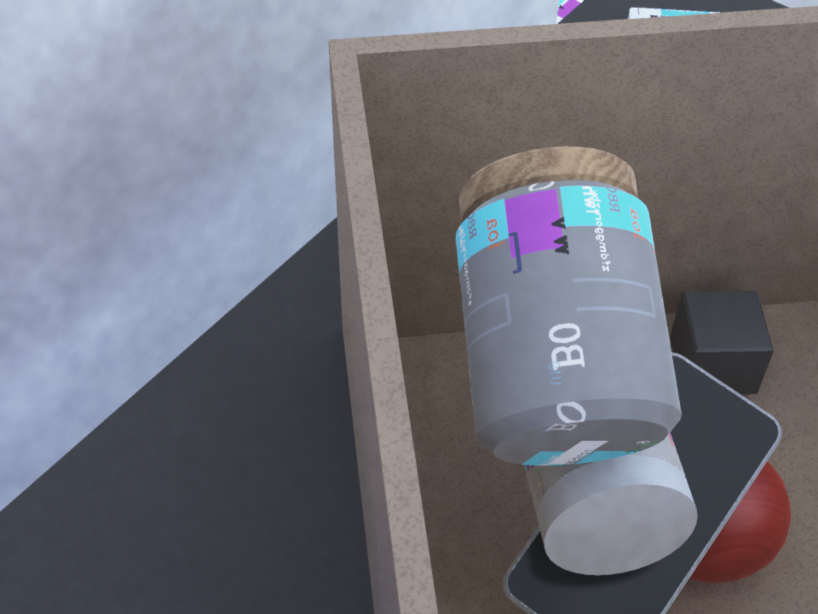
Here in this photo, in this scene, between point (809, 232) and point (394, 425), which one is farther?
point (809, 232)

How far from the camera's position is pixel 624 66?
0.617 m

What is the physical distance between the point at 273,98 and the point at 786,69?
35.4cm

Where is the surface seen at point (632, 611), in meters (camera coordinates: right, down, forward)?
(0.104, 0.141, 0.588)

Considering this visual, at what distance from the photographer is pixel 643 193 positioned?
0.688 meters

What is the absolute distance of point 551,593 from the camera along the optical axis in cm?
59.2

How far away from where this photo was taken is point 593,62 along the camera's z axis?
613 mm

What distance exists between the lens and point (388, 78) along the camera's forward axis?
1.984 feet

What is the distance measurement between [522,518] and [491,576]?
3.9 centimetres

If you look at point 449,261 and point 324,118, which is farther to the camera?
point 324,118

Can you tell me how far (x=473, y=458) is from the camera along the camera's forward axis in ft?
2.319

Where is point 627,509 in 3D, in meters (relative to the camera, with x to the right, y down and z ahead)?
(0.091, 0.085, 0.530)

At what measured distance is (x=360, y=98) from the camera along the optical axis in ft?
1.876

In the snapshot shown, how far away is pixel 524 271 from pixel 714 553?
0.705 feet

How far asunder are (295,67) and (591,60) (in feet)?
0.961

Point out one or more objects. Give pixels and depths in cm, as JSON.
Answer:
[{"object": "cube", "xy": [724, 336], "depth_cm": 70.8}]

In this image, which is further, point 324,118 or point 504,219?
point 324,118

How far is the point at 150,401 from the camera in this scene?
2.404ft
